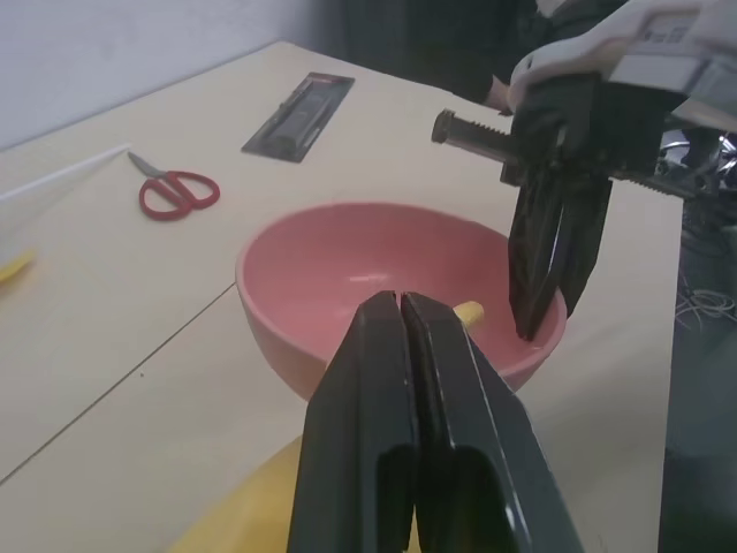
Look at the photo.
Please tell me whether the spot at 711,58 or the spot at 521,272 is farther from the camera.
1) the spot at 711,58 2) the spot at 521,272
2) the spot at 521,272
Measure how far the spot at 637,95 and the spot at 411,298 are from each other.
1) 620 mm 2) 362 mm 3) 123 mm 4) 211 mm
3) 123 mm
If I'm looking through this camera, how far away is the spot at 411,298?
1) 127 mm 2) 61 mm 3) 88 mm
3) 88 mm
